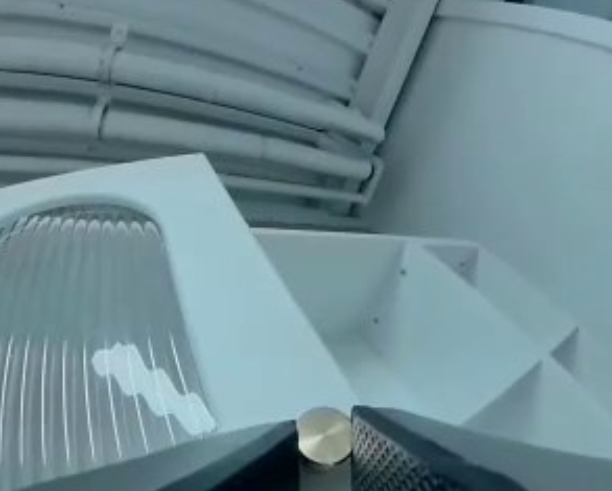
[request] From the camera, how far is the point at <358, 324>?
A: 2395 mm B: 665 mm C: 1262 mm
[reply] B
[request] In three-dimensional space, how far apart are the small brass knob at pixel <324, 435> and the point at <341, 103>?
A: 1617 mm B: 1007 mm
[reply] A
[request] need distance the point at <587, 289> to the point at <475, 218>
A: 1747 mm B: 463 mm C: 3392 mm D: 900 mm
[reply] B
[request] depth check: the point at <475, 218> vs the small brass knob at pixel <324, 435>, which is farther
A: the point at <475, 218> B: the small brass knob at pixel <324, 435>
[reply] A
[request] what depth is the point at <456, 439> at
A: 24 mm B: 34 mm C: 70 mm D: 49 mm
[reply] C
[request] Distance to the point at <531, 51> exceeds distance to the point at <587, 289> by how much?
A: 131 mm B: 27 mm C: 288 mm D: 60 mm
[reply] A
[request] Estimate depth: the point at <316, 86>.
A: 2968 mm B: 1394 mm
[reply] B
